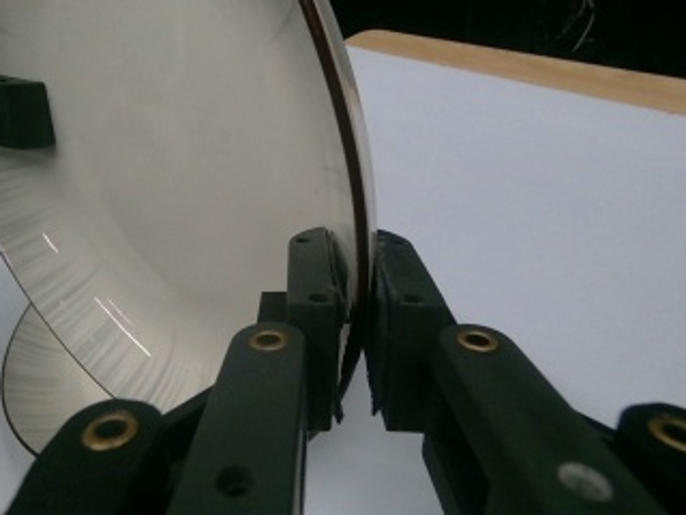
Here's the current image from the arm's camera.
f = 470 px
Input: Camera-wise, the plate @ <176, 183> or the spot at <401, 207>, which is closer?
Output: The plate @ <176, 183>.
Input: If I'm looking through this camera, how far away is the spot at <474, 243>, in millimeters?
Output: 283 mm.
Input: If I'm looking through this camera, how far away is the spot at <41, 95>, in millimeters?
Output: 159 mm.
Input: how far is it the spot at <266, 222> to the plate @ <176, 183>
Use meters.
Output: 0.047 m.
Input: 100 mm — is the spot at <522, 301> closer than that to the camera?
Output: No.
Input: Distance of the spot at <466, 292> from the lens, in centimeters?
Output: 25.7 cm.
